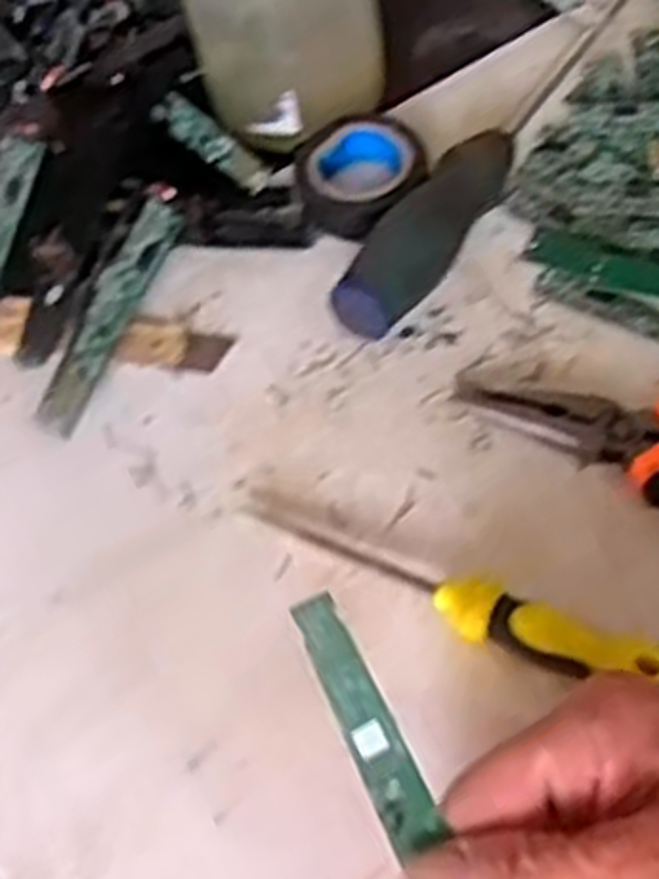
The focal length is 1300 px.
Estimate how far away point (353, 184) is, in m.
0.499
